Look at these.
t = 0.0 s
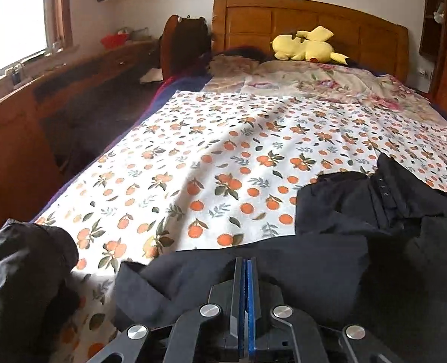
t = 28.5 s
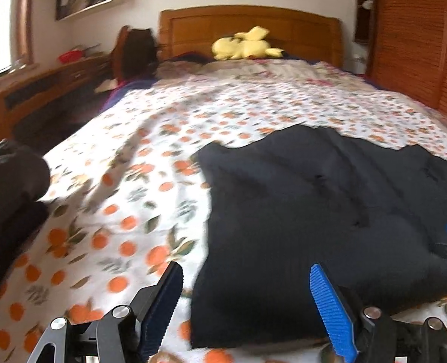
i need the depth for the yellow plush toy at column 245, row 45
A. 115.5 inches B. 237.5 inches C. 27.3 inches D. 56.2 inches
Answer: D
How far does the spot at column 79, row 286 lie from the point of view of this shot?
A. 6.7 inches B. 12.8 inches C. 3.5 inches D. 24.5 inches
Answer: A
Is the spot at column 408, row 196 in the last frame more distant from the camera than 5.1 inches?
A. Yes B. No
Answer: A
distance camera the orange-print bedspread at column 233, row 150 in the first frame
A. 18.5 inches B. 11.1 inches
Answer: A
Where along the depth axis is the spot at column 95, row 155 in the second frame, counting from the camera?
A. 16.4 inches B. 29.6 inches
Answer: A
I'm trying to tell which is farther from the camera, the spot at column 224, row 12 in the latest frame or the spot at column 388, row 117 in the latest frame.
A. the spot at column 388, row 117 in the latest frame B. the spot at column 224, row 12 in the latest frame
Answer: B
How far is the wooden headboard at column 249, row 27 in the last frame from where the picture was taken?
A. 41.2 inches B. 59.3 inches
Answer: B
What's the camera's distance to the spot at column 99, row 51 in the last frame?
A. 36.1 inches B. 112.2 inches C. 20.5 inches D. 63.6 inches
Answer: D
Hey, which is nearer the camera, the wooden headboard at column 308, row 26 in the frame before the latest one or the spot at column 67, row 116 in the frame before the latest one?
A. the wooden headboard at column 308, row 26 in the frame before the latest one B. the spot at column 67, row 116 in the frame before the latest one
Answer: B
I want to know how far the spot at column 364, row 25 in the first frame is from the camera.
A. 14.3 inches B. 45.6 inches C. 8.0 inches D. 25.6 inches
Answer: B
